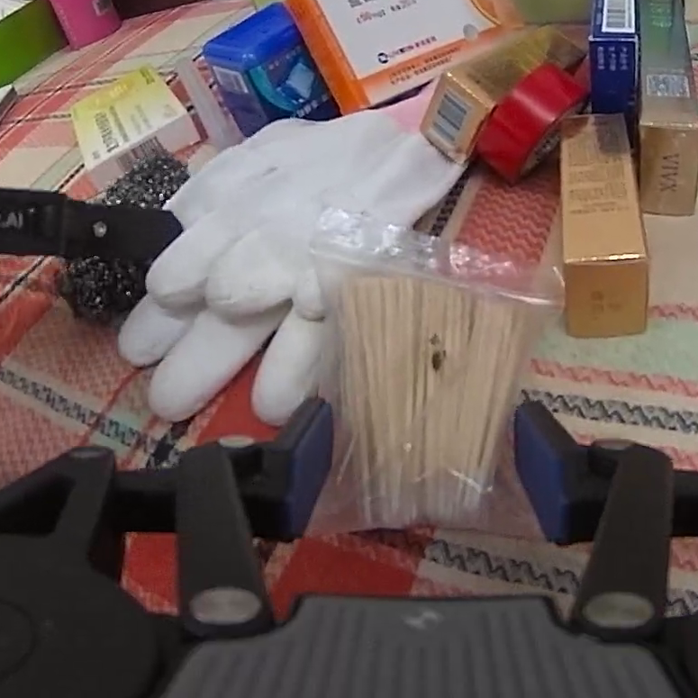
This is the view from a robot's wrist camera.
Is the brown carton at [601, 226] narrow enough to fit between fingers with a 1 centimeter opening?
Nope
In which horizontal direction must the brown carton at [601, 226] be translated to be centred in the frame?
left
